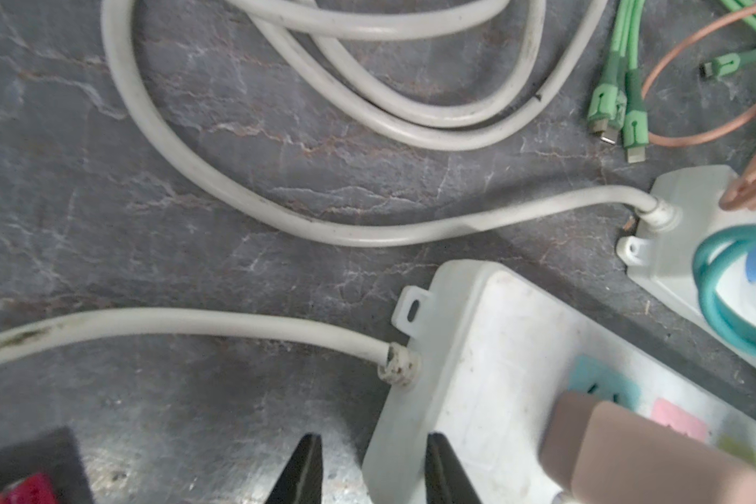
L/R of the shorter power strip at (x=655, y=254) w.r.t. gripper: right
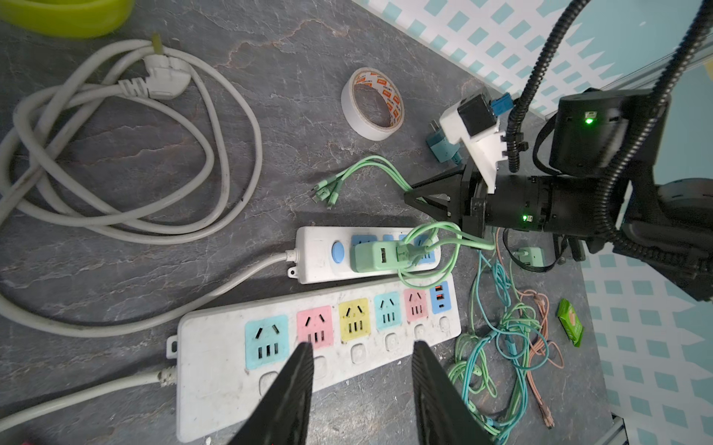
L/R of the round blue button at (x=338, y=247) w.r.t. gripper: left
